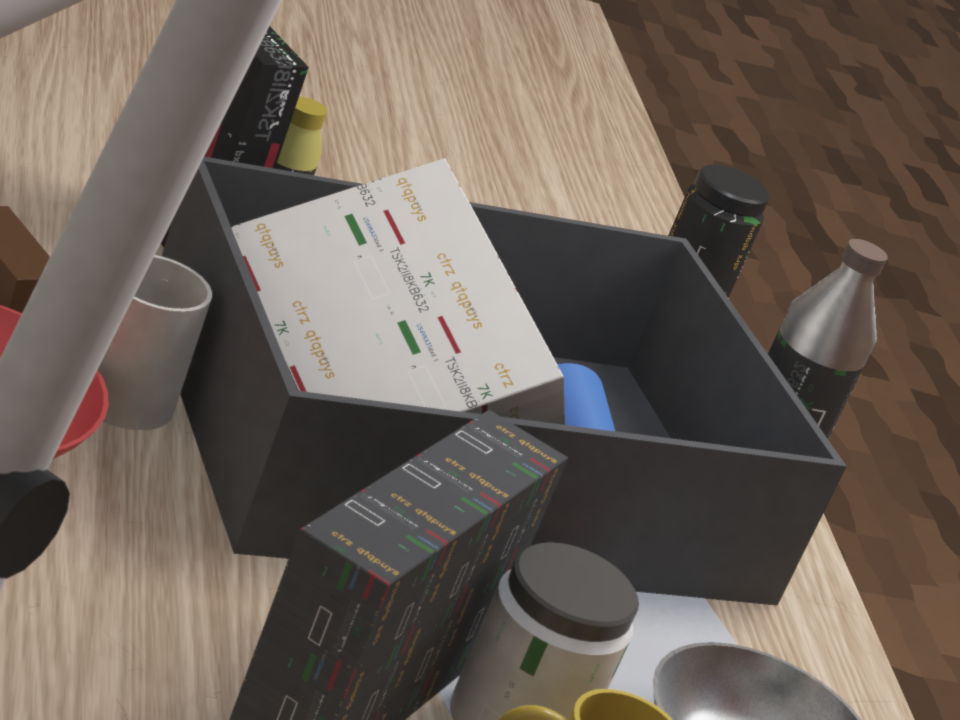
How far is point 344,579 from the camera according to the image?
120.9 cm

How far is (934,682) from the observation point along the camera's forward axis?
298.4cm

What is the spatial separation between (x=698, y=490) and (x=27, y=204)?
1.849 feet

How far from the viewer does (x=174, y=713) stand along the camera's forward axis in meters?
1.30

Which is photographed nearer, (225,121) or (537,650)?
(537,650)

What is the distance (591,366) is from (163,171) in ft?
2.69

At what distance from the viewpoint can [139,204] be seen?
1.04 meters

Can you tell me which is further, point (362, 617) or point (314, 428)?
point (314, 428)

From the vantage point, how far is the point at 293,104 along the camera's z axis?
1.67 m

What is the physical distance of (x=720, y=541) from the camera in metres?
1.57

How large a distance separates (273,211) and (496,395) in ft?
0.91

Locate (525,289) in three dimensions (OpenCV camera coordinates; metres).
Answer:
(0.035, -0.054, 1.770)

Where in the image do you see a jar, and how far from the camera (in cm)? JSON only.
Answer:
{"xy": [547, 634], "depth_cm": 131.2}

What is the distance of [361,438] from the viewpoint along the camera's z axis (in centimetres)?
142.7

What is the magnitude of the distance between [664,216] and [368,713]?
0.94 m

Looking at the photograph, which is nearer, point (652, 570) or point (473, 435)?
point (473, 435)

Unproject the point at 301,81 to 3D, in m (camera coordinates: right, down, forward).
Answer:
(-0.128, -0.199, 1.666)

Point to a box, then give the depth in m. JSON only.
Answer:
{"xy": [400, 300], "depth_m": 1.530}

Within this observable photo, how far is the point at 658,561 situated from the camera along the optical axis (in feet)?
5.12
